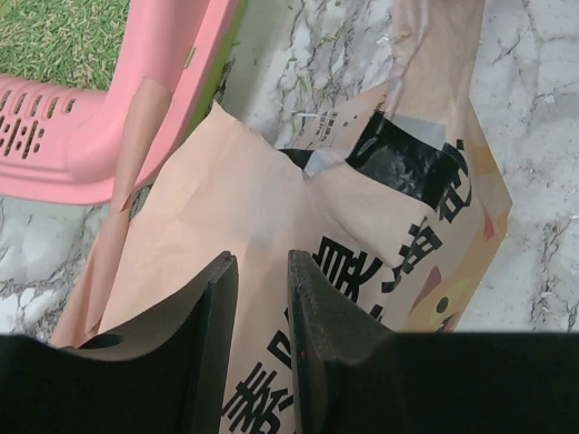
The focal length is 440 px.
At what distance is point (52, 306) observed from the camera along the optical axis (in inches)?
13.63

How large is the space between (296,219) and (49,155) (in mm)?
182

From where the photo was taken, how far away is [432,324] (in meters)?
0.190

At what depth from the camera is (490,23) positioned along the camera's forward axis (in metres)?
0.312

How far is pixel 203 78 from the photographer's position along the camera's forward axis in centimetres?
25.9

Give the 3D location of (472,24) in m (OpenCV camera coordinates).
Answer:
(0.066, -0.069, 0.155)

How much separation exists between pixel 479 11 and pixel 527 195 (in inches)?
6.94

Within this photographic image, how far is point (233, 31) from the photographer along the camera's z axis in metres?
0.337

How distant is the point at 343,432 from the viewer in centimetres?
5.3

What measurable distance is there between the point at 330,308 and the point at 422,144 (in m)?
0.069

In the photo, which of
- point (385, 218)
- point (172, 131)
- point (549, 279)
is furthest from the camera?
point (549, 279)

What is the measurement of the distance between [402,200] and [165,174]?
9.8 cm

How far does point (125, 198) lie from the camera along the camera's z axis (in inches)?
7.00

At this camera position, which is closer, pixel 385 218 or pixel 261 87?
pixel 385 218

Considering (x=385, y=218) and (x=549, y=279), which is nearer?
(x=385, y=218)

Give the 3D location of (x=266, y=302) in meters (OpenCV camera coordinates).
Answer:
(-0.008, 0.030, 0.156)

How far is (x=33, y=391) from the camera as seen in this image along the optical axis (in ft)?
0.112

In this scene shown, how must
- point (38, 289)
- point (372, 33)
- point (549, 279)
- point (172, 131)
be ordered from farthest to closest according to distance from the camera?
point (38, 289), point (372, 33), point (549, 279), point (172, 131)

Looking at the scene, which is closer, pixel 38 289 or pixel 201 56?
pixel 201 56

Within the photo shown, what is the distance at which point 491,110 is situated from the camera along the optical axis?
12.04 inches

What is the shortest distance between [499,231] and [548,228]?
0.118 meters

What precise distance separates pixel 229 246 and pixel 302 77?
0.207 meters

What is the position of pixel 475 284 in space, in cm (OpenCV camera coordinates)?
(8.7, 3.2, 20.6)
